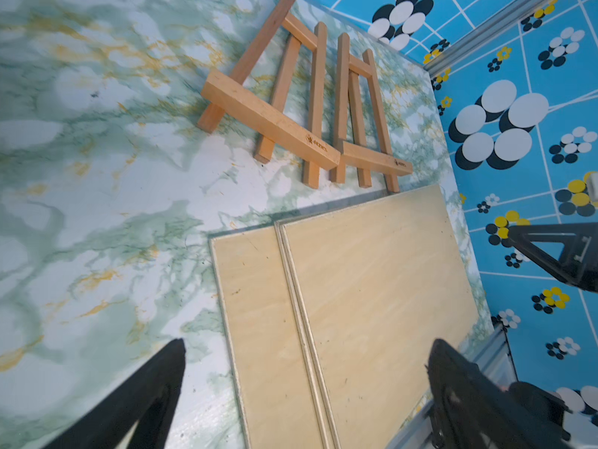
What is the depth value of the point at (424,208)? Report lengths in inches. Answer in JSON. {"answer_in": 21.1}
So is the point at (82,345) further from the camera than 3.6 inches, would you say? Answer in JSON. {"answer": true}
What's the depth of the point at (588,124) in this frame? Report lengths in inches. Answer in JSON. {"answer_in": 21.1}
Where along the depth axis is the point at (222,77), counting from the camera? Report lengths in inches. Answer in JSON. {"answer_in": 10.8}
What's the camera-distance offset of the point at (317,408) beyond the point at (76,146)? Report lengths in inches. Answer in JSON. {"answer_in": 3.6}
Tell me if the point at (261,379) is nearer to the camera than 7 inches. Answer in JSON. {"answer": false}
